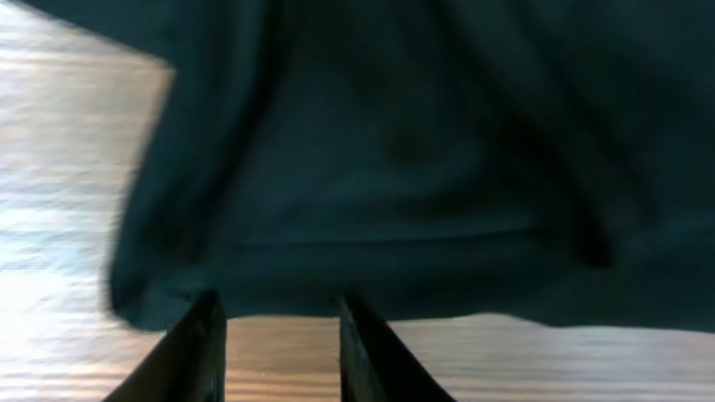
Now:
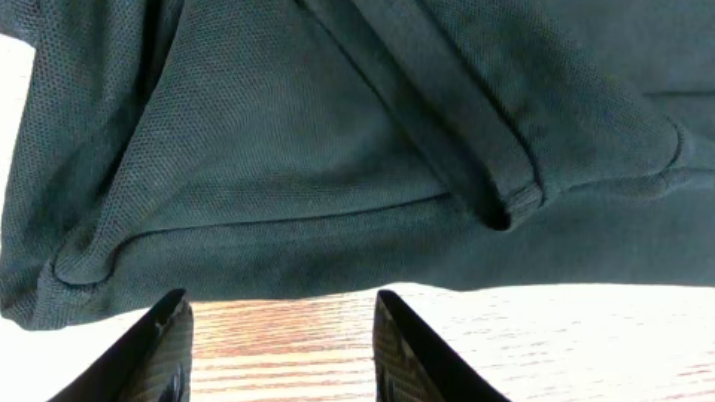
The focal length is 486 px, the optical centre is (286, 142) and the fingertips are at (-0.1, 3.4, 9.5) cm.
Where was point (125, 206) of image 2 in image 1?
[230, 218]
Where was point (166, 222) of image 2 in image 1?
[257, 236]
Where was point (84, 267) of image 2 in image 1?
[188, 275]
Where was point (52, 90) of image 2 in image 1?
[181, 107]
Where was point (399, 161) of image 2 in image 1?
[498, 190]
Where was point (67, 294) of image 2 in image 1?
[173, 300]
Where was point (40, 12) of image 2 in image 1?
[176, 37]
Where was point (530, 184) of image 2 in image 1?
[636, 221]
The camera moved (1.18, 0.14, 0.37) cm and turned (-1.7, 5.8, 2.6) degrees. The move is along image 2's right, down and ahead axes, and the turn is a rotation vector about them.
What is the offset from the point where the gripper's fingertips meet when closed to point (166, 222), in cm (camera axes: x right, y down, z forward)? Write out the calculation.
Same point in image 1: (257, 236)
Lens distortion: small
Without the rotation = (257, 236) rotated by (1.7, -5.8, -2.6) degrees = (211, 224)
Disparity in x = 211 - 166 = 45 px
Pixels from centre = 211 - 286 = -75 px
Depth = (focal length * move right - pixels from centre * move ahead) / disparity = (486 * 1.18 - (-75) * 0.37) / 45 = (573.48 - (-27.75)) / 45 = 601.23 / 45 = 13.4 cm
Right of the camera = (x - centre x) * depth / focal length = (166 - 286) * 13.4 / 486 = -3.3 cm
Down from the camera = (y - centre y) * depth / focal length = (222 - 142) * 13.4 / 486 = 2.2 cm
From the fingertips = (right, down, depth) - fingertips = (-3.3, 2.2, 13.4) - (-0.1, 3.4, 9.5) = (-3.2, -1.2, 3.9) cm
Between the fingers? no
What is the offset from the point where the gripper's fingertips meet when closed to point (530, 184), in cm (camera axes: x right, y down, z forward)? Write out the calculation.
Same point in image 1: (636, 221)
Lens distortion: small, but the parallax is too slight for a reliable depth
Depth by eye ≈ 16.0 cm
Right of the camera = (x - centre x) * depth / focal length = (530 - 286) * 16.0 / 486 = 8.0 cm
Down from the camera = (y - centre y) * depth / focal length = (184 - 142) * 16.0 / 486 = 1.4 cm
From the fingertips = (right, down, depth) - fingertips = (8.0, 1.4, 16.0) - (-0.1, 3.4, 9.5) = (8.1, -2.0, 6.5) cm
Between the fingers? no
